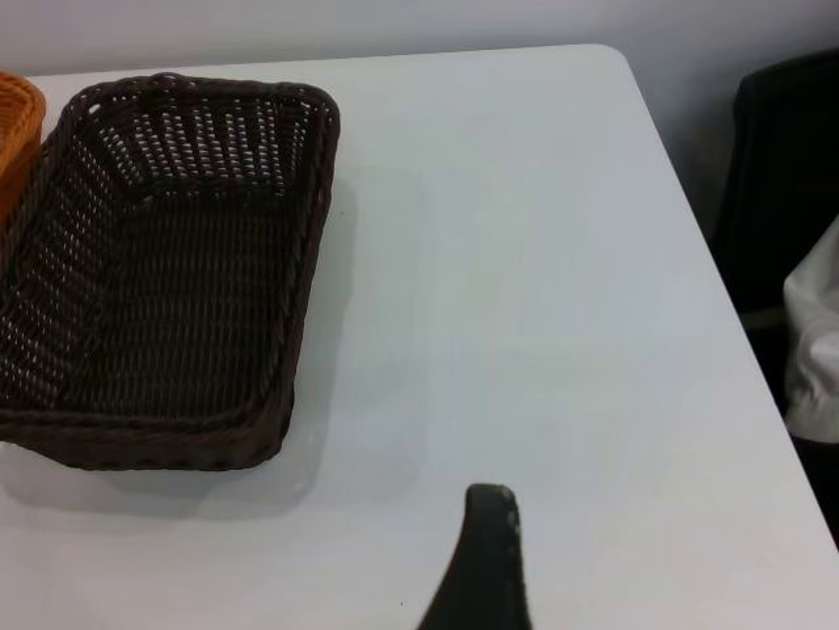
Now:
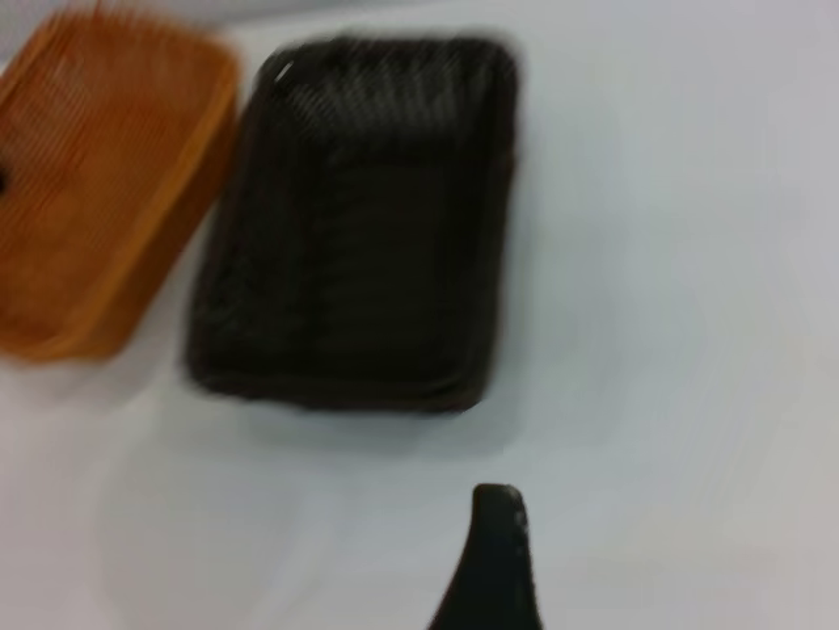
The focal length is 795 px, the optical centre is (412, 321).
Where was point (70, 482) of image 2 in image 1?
out of view
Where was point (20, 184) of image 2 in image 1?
out of view
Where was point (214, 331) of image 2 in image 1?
out of view
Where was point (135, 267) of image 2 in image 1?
out of view
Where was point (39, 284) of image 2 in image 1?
out of view
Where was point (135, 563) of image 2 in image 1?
out of view
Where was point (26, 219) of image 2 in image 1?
out of view
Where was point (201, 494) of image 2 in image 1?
out of view
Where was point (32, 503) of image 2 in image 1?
out of view
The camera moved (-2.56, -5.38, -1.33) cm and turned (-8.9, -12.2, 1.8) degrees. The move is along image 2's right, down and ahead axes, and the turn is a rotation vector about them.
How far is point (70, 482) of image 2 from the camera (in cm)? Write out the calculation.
In image 1: out of view, so can't triangulate
Estimated depth ≈ 58.4 cm
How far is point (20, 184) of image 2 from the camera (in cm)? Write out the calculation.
In image 1: out of view, so can't triangulate
Estimated depth ≈ 73.6 cm
